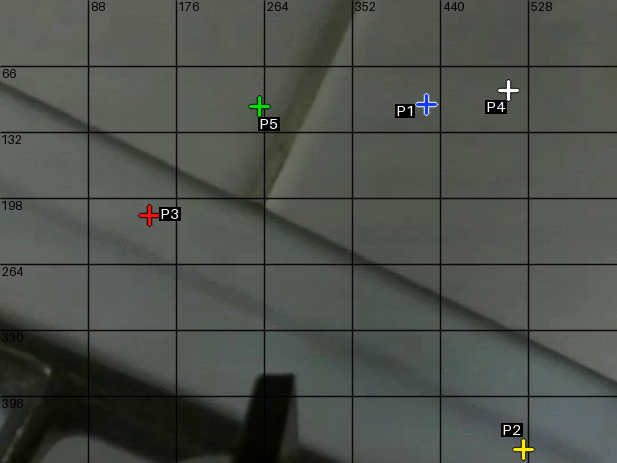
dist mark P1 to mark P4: 1.4 centimeters
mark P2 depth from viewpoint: 17.6 centimeters
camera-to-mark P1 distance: 14.8 centimeters
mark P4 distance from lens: 14.7 centimeters
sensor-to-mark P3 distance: 16.0 centimeters
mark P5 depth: 15.1 centimeters
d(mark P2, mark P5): 9.1 centimeters
